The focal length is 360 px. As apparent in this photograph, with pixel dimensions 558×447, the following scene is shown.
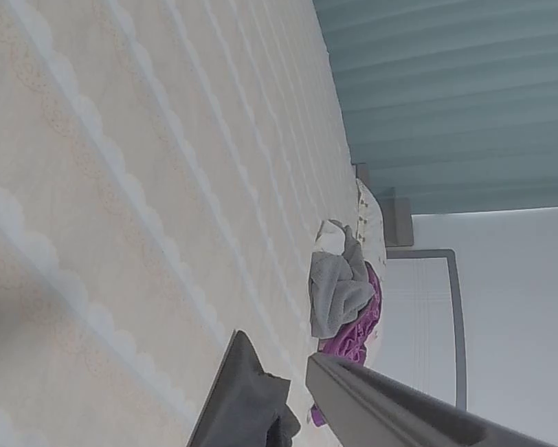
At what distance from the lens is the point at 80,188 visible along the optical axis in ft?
0.542

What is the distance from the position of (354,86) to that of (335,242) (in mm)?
1164

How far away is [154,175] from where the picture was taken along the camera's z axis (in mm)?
232

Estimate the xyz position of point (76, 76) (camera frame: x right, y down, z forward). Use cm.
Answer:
(-10.5, -8.1, 16.1)

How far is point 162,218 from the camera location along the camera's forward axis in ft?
0.789

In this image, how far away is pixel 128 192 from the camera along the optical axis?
205 mm

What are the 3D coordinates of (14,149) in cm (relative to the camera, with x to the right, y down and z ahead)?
(-11.4, -3.2, 12.5)

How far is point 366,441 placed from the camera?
0.255 ft

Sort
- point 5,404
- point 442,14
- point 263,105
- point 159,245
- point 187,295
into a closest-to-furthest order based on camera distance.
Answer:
point 5,404 → point 159,245 → point 187,295 → point 263,105 → point 442,14

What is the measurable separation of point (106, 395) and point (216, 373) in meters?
0.148

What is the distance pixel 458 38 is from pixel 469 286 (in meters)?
1.085

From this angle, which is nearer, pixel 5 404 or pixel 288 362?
pixel 5 404

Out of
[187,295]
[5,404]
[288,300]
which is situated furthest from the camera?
[288,300]

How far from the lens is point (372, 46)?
1.530 metres

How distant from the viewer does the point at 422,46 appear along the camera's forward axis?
1.492 metres

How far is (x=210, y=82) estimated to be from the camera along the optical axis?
321 millimetres

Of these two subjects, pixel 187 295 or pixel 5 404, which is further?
pixel 187 295

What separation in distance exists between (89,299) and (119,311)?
0.027m

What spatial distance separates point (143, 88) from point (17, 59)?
101mm

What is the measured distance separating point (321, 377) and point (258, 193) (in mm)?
342

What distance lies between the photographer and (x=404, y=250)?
75.36 inches

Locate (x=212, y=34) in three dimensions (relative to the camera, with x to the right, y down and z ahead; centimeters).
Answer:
(-5.8, -19.3, 33.4)

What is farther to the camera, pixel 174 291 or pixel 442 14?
pixel 442 14
